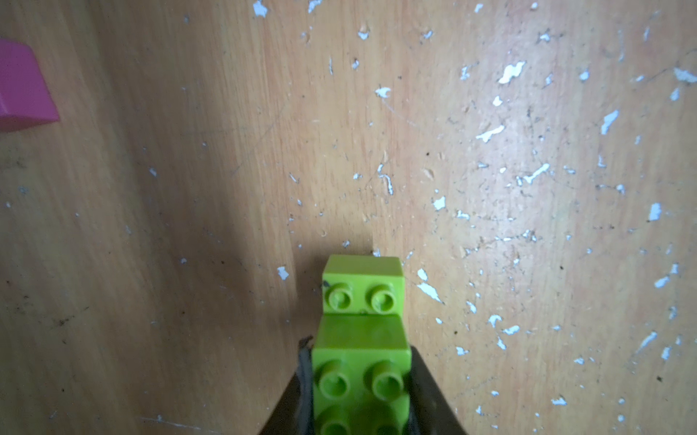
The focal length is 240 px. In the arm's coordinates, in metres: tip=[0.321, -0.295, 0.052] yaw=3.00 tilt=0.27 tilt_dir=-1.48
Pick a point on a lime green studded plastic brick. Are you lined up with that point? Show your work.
Lime green studded plastic brick: at (361, 351)
Where the gripper would land: (357, 358)
Gap right in the picture ≈ 0.002 m
Gap up in the picture ≈ 0.019 m
Picture right, in the arm's axes = (cos(yaw), sin(yaw)) = (cos(3.00), sin(3.00)) = (-0.990, 0.141)
Picture up, in the arm's axes = (-sin(yaw), cos(yaw)) = (-0.141, -0.990)
Move = gap right × picture right + gap up × picture up = 0.002 × (-0.990, 0.141) + 0.019 × (-0.141, -0.990) = (-0.005, -0.019) m
Goal = tip + move = (0.321, -0.295) + (-0.005, -0.019) = (0.316, -0.314) m
Distance to move = √((-0.005)² + (-0.019)²) = 0.01965 m
Lined up (within 0.02 m)? 0.01965 < 0.02, so yes
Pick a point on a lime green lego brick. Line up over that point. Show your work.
Lime green lego brick: at (361, 280)
Where the gripper would land: (357, 358)
Gap right in the picture ≈ 0.002 m
Gap up in the picture ≈ 0.031 m
Picture right, in the arm's axes = (cos(yaw), sin(yaw)) = (cos(3.00), sin(3.00)) = (-0.990, 0.141)
Picture up, in the arm's axes = (-sin(yaw), cos(yaw)) = (-0.141, -0.990)
Move = gap right × picture right + gap up × picture up = 0.002 × (-0.990, 0.141) + 0.031 × (-0.141, -0.990) = (-0.006, -0.030) m
Goal = tip + move = (0.321, -0.295) + (-0.006, -0.030) = (0.315, -0.325) m
Distance to move = √((-0.006)² + (-0.030)²) = 0.031 m
Lined up before the move (within 0.02 m)? 0.031 ≥ 0.02, so no
